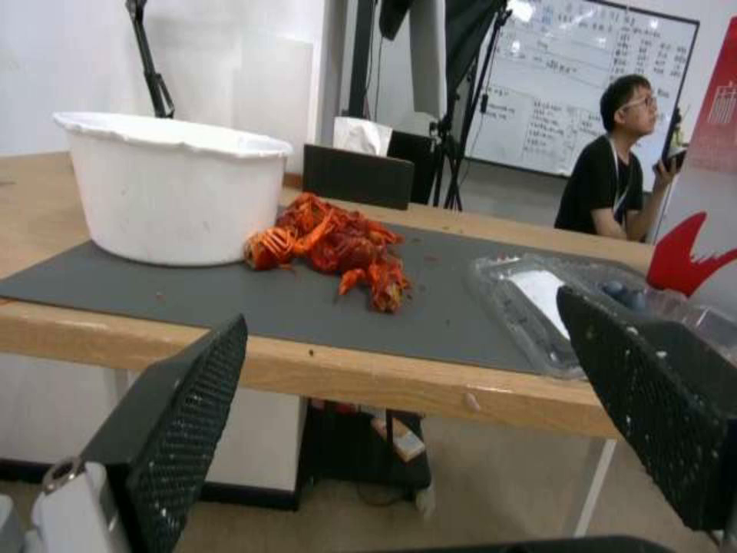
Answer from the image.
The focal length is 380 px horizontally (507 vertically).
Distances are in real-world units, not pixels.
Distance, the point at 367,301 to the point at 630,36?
296 centimetres

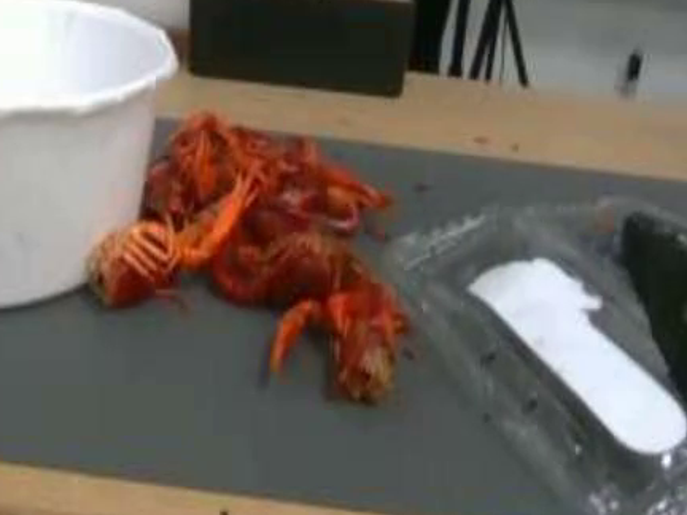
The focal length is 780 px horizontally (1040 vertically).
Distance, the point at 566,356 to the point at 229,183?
23 centimetres

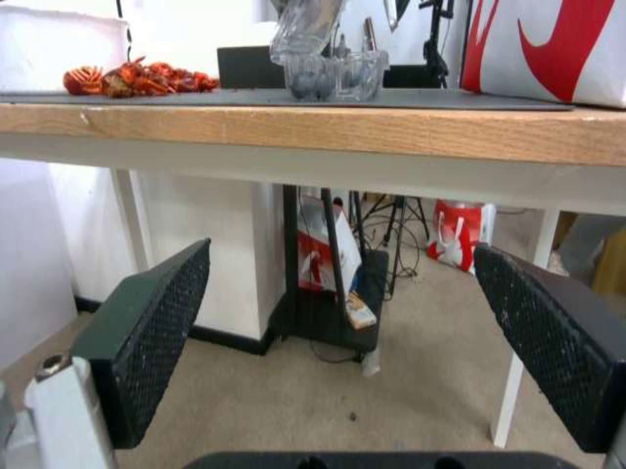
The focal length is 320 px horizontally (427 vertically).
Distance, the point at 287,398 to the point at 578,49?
103 centimetres

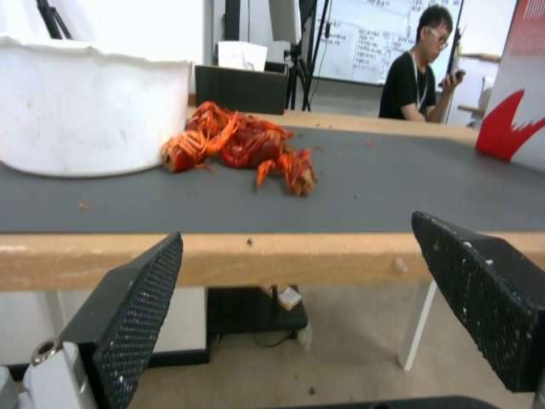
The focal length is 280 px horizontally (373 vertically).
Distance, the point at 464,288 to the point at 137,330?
10 centimetres

